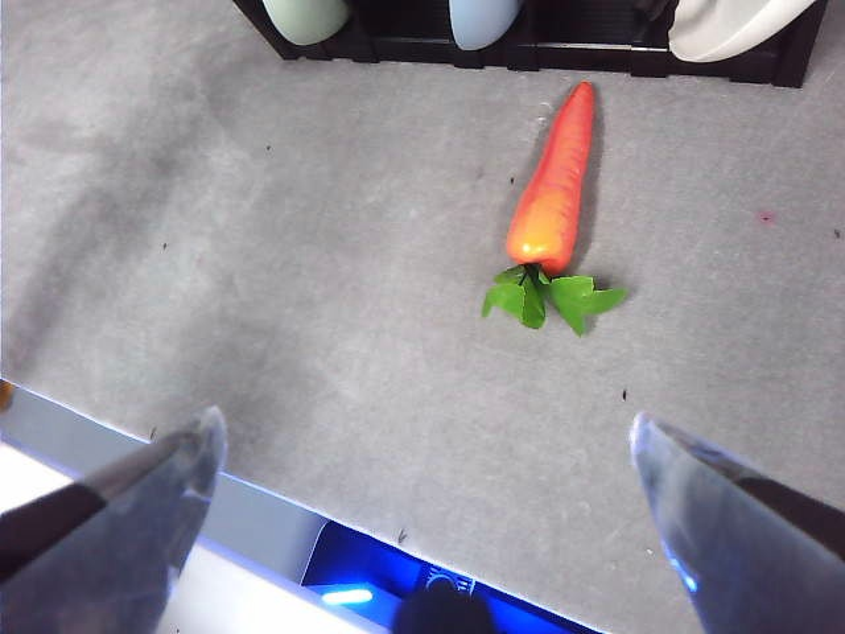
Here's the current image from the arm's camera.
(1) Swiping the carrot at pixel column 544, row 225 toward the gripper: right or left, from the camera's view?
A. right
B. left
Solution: B
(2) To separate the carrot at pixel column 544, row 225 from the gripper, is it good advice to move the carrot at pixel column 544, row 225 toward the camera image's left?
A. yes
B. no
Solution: B
